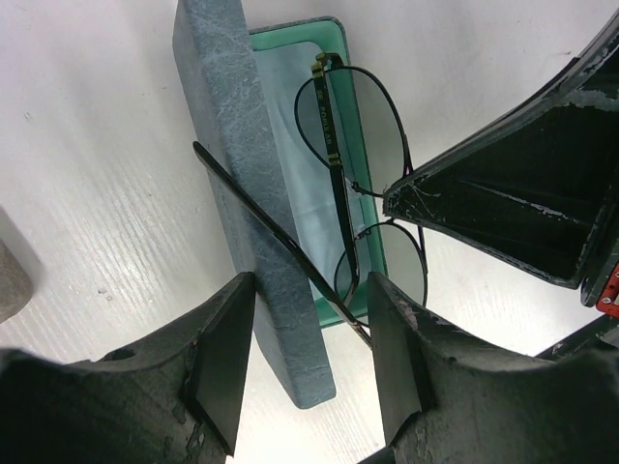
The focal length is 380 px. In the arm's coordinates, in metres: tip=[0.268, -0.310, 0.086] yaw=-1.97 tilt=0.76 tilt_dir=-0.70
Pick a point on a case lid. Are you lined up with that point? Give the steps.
Case lid: at (261, 159)
Where the gripper would land if it went straight down: (309, 279)
Gap right in the picture ≈ -0.019 m
Gap up in the picture ≈ 0.046 m
Picture right, in the arm's axes = (cos(yaw), sin(yaw)) = (cos(-1.97), sin(-1.97)) = (-0.389, -0.921)
Picture up, in the arm's axes = (-sin(yaw), cos(yaw)) = (0.921, -0.389)
Move = gap right · picture right + gap up · picture up = -0.019 · (-0.389, -0.921) + 0.046 · (0.921, -0.389) = (0.050, 0.000) m
Target = tip + move = (0.268, -0.310) + (0.050, 0.000) = (0.318, -0.310) m
Distance to move = √(0.050² + 0.000²) = 0.050 m
Lined up (within 0.02 m)? 0.050 ≥ 0.02, so no
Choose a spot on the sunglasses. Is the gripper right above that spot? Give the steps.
Sunglasses: at (353, 126)
Where the gripper would land if it went straight down: (309, 279)
Gap right in the picture ≈ 0.041 m
Gap up in the picture ≈ 0.066 m
Picture right, in the arm's axes = (cos(yaw), sin(yaw)) = (cos(-1.97), sin(-1.97)) = (-0.389, -0.921)
Picture up, in the arm's axes = (-sin(yaw), cos(yaw)) = (0.921, -0.389)
Move = gap right · picture right + gap up · picture up = 0.041 · (-0.389, -0.921) + 0.066 · (0.921, -0.389) = (0.045, -0.063) m
Target = tip + move = (0.268, -0.310) + (0.045, -0.063) = (0.313, -0.373) m
Distance to move = √(0.045² + (-0.063)²) = 0.077 m
Lined up (within 0.02 m)? 0.077 ≥ 0.02, so no
